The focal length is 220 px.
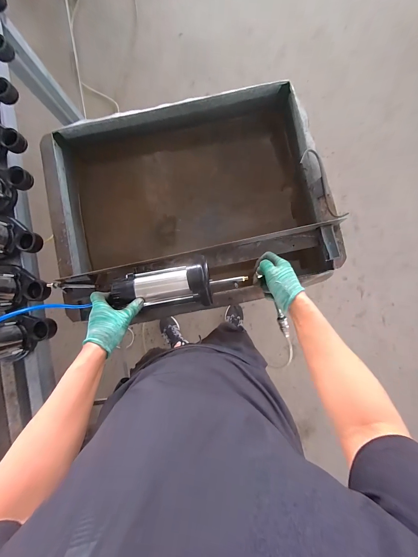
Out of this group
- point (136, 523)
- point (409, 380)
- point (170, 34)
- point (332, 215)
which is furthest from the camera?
point (170, 34)

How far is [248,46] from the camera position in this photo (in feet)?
5.385

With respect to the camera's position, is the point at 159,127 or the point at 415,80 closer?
the point at 159,127

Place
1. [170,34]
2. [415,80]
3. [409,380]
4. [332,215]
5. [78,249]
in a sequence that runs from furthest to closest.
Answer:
[170,34] → [415,80] → [409,380] → [78,249] → [332,215]

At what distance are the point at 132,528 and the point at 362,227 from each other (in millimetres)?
1787

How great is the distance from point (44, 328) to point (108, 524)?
567mm

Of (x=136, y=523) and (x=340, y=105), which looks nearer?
(x=136, y=523)

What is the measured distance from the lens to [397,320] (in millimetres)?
1378

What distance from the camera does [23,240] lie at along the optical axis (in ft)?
2.017

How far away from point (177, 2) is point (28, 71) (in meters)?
1.526

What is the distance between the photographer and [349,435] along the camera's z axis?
1.096ft

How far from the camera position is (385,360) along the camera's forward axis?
1.335m

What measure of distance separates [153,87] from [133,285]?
4.777 ft

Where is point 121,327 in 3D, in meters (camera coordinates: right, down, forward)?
(-0.180, 0.102, 0.466)

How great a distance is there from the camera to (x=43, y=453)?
1.051 ft

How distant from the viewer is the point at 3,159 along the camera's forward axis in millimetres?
644

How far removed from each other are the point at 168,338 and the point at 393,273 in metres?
1.447

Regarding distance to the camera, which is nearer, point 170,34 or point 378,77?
point 378,77

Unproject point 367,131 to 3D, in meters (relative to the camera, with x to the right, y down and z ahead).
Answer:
(1.069, -0.993, 1.516)

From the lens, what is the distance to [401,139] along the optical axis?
147.8 cm

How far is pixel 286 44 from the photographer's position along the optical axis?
60.08 inches

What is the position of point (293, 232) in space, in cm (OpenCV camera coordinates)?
(22.4, -12.1, 59.6)

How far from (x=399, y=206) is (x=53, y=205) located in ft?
6.043
